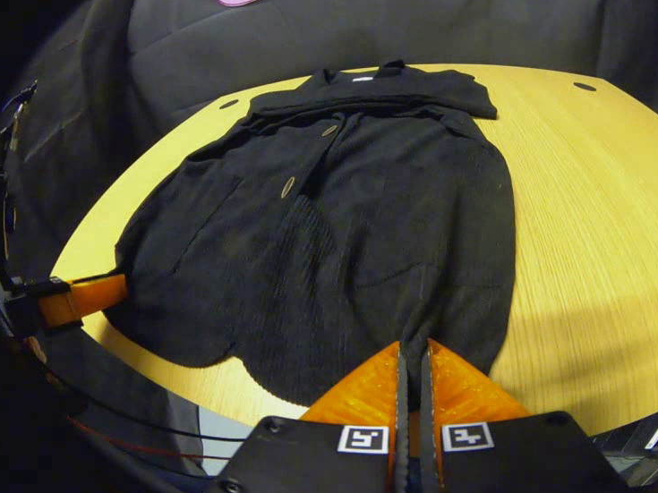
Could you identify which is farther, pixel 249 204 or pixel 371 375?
pixel 249 204

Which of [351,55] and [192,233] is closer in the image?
[192,233]

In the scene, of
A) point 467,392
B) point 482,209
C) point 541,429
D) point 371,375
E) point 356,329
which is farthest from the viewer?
point 482,209

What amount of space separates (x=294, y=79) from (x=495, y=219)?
27.96 inches

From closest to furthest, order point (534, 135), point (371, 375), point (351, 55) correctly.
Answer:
point (371, 375) < point (534, 135) < point (351, 55)

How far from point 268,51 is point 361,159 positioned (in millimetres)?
712

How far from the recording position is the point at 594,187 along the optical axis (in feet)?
0.585

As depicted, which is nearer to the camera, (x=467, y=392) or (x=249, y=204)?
(x=467, y=392)

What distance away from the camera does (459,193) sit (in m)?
0.210

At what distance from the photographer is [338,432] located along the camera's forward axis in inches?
2.74

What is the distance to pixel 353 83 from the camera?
391mm

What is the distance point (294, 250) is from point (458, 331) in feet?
0.396

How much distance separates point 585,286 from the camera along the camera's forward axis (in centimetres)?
13.0

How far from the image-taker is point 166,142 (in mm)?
578

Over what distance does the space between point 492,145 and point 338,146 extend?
6.13 inches

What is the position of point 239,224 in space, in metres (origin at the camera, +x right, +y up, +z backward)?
(-0.081, 0.022, -0.256)

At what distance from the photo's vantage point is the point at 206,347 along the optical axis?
0.603 feet

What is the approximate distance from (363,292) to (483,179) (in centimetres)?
14.8

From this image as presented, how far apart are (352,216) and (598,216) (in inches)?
7.85

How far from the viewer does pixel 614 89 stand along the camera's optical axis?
32.6 centimetres

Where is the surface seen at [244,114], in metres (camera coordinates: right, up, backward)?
(-0.185, 0.294, -0.525)

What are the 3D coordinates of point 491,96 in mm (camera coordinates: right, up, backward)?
(233, 269, -349)

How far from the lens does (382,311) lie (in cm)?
16.2
